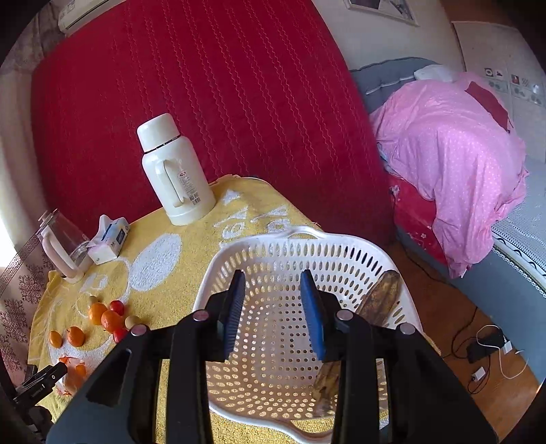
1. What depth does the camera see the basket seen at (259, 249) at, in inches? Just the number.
8.6
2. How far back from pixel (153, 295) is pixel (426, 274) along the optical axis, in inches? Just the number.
22.5
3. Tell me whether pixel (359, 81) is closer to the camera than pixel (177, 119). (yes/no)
No.
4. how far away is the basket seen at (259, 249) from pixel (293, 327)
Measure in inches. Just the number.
3.4
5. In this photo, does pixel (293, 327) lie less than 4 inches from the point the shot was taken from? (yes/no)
No.
